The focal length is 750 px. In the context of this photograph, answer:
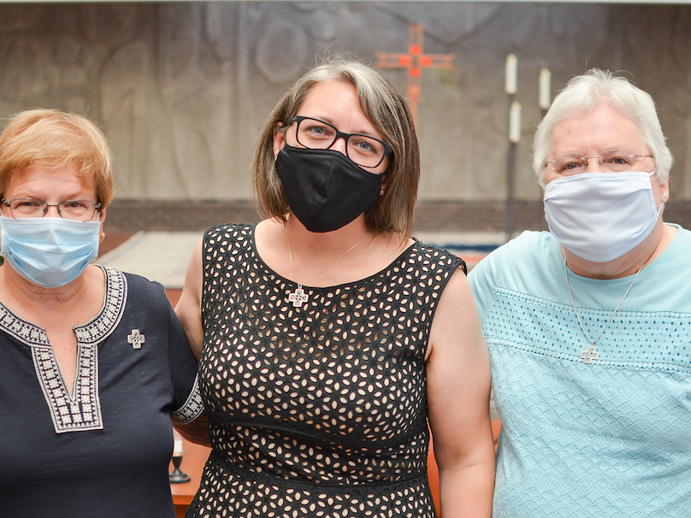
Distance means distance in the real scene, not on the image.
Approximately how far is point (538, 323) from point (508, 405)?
0.59 ft

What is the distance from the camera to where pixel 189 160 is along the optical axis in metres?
9.85

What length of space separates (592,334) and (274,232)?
2.29 ft

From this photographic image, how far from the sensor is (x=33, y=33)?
381 inches

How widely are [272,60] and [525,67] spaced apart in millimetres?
3194

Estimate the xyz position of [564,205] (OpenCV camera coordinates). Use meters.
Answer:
(0.43, -0.10, 1.47)

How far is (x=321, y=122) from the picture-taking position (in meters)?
1.47

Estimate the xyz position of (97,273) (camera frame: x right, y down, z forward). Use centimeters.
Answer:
(-54, 3, 161)

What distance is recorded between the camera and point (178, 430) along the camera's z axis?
1731mm

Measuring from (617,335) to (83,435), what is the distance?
105 centimetres

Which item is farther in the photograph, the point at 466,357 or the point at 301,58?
the point at 301,58

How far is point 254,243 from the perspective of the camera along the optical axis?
1.65 metres

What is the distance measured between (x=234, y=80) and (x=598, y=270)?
8.70m

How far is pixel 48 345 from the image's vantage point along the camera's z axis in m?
1.43

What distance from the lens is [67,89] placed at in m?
9.75

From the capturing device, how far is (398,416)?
1472 mm

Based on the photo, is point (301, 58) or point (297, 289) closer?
point (297, 289)

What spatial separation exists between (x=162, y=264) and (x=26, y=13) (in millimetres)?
4534

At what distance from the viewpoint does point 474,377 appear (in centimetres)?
155

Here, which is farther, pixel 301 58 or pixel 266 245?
pixel 301 58

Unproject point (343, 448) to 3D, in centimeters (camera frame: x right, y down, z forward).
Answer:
(0, 37, 148)
